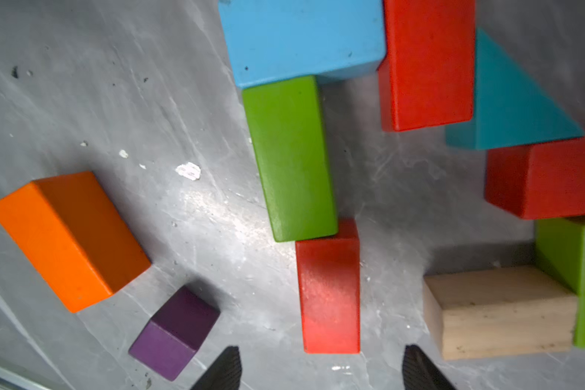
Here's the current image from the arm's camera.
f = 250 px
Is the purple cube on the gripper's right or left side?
left
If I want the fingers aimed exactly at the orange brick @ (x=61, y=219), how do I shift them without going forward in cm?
left 11.9 / up 3.5
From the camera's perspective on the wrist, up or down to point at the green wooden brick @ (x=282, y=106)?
up
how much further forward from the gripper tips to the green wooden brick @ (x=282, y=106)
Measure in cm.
4.2
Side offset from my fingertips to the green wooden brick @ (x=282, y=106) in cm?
left 1.2
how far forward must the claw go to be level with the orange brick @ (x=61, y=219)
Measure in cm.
4.2
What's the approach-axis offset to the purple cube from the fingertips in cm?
2.8
